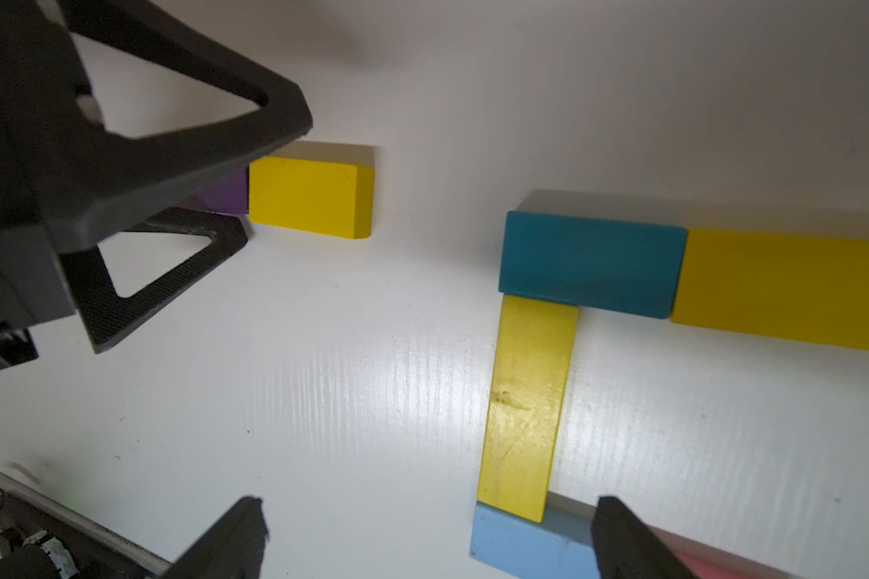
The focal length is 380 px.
1. Is the breadth of the yellow bar near (524, 408) smaller than 40 millimeters?
A: Yes
B: No
A
2. As seen in the photo, which lies farther from the camera: the light blue block near (529, 549) or the teal block near (587, 263)?
A: the light blue block
B: the teal block
A
3. Compute the real length of the yellow bar near (524, 408).
A: 174 millimeters
B: 88 millimeters
B
